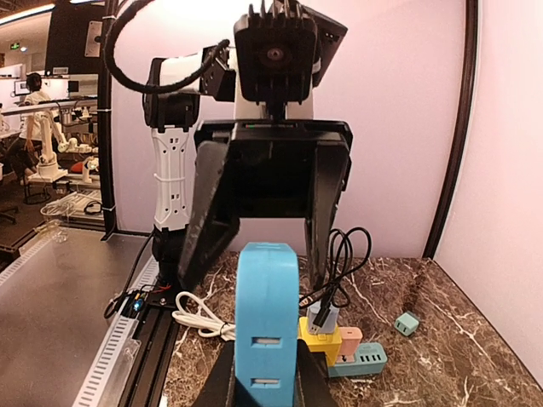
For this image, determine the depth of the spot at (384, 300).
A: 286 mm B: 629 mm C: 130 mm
B
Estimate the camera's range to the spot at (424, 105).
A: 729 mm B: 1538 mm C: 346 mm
A
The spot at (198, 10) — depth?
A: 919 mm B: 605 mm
B
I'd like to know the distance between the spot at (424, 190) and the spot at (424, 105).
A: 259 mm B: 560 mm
A
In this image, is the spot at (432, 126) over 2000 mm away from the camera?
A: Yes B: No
B
